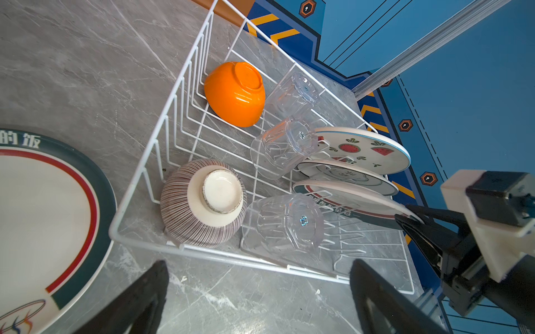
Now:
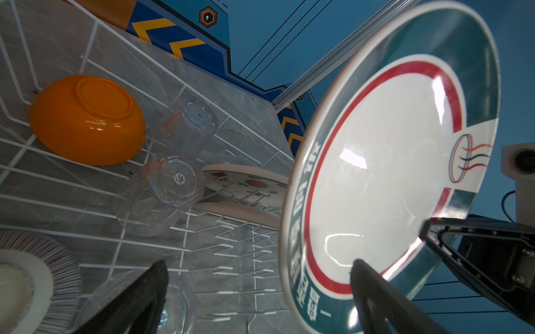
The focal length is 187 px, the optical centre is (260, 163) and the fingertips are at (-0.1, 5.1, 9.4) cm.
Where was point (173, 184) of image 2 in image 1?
[298, 138]
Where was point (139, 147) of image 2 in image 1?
[259, 115]
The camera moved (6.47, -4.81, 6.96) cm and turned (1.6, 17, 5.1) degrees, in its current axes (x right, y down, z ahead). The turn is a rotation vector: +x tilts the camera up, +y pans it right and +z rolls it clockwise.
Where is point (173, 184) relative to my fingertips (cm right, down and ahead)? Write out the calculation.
Match in image 1: (298, 138)
Lens distortion: small
Corrected for the turn = (298, 138) rotated by (-1.6, -17, -5.1) degrees = (240, 143)
Parallax in x = 240 - 173 = 67 px
Pixels from centre = 240 - 260 = -20 px
Depth = (focal length · move right - pixels from centre · move ahead) / parallax = (187 · 6.47 - (-20) · 6.96) / 67 = (1209.89 - (-139.2)) / 67 = 1349.09 / 67 = 20.1 cm
Right of the camera ≈ -9.4 cm
Down from the camera ≈ 2.1 cm
From the fingertips = (right, down, depth) - fingertips = (-9.4, 2.1, 20.1) - (-0.1, 5.1, 9.4) = (-9.3, -3.0, 10.7) cm
Between the fingers? no
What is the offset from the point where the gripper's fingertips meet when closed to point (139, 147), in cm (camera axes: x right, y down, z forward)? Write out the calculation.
Match in image 1: (259, 115)
Lens distortion: small
Corrected for the turn = (259, 115) rotated by (-1.6, -17, -5.1) degrees = (198, 121)
Parallax in x = 198 - 139 = 59 px
Pixels from centre = 198 - 260 = -62 px
Depth = (focal length · move right - pixels from centre · move ahead) / parallax = (187 · 6.47 - (-62) · 6.96) / 59 = (1209.89 - (-431.52)) / 59 = 1641.41 / 59 = 27.8 cm
Right of the camera ≈ -18.0 cm
Down from the camera ≈ -2.2 cm
From the fingertips = (right, down, depth) - fingertips = (-18.0, -2.2, 27.8) - (-0.1, 5.1, 9.4) = (-17.9, -7.3, 18.4) cm
Between the fingers? no
